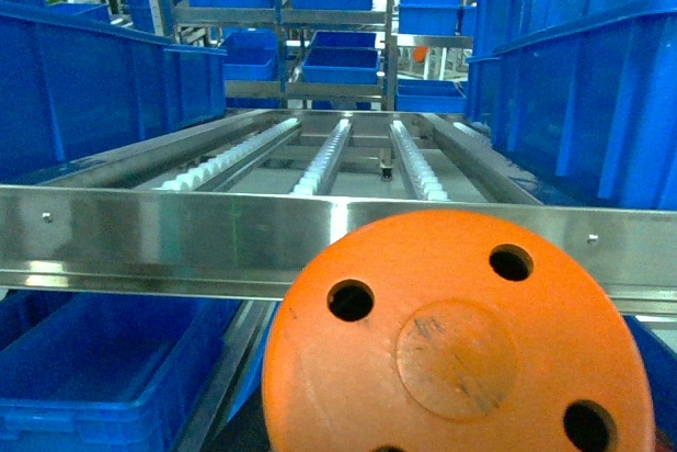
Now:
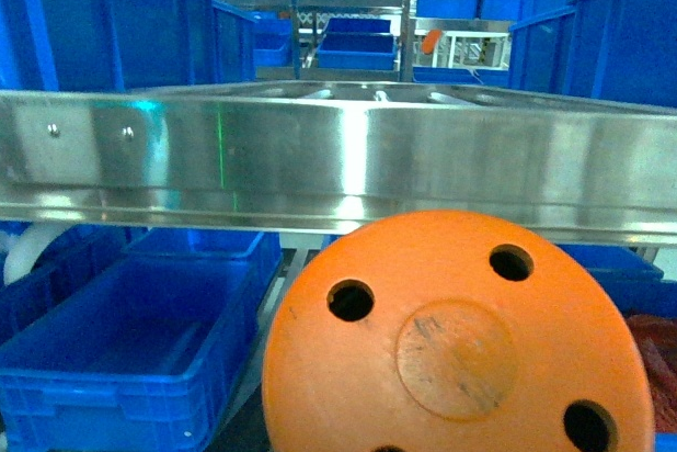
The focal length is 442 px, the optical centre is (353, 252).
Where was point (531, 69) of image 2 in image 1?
[482, 103]
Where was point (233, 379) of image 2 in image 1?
[194, 399]
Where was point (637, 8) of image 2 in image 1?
[537, 73]
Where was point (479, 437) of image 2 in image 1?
on the gripper
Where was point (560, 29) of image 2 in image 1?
[499, 71]
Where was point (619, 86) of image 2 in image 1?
[528, 140]
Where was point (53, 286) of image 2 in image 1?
[28, 308]
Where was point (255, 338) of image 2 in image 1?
[220, 357]
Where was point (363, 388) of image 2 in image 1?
moved
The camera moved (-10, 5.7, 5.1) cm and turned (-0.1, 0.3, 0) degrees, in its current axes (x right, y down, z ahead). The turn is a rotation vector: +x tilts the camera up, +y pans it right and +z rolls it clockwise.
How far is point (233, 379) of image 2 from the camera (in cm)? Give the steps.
In image 1: (194, 399)
Lens distortion: small
Corrected for the turn = (194, 399) rotated by (0.1, -0.3, 0) degrees = (191, 398)
Shift in x = 191 − 233 = -42 px
Pixels from centre = 191 − 353 = -162 px
Depth = (focal length × move right − pixels from centre × move ahead) / shift = (442 × (-10) − (-162) × 5.1) / (-42) = (-4420 − (-826.2)) / (-42) = -3593.8 / (-42) = 85.6 cm
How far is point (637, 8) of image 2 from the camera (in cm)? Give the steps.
In image 1: (537, 73)
Lens distortion: small
Corrected for the turn = (537, 73) rotated by (0.1, -0.3, 0) degrees = (534, 72)
Shift in x = 534 − 637 = -103 px
Pixels from centre = 534 − 353 = 181 px
Depth = (focal length × move right − pixels from centre × move ahead) / shift = (442 × (-10) − 181 × 5.1) / (-103) = (-4420 − 923.1) / (-103) = -5343.1 / (-103) = 51.9 cm
